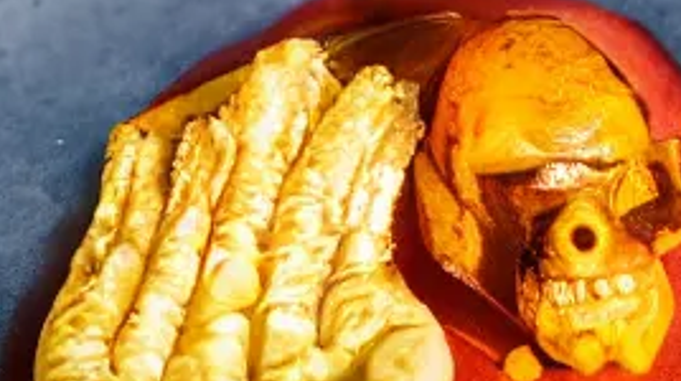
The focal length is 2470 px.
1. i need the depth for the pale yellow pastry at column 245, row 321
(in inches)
It's 19.0 in away.
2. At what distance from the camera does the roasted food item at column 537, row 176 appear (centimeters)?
Roughly 49.2 cm.
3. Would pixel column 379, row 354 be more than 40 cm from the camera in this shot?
Yes
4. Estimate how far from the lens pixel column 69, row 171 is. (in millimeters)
It's about 520 mm away.
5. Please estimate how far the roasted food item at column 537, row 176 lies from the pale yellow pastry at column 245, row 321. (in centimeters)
approx 6.5 cm
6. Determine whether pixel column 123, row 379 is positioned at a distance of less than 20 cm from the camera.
No
